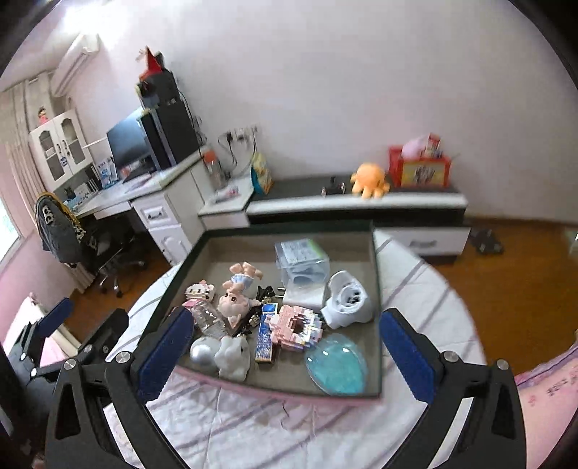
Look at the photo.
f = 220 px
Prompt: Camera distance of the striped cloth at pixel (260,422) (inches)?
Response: 7.1 inches

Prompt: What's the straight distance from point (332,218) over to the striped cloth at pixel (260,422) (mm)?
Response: 994 millimetres

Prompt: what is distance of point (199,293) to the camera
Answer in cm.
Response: 30.4 centimetres

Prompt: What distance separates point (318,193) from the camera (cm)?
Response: 113.5 centimetres

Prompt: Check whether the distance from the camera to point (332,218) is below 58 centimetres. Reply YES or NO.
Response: NO

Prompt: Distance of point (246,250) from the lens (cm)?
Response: 38.3 centimetres

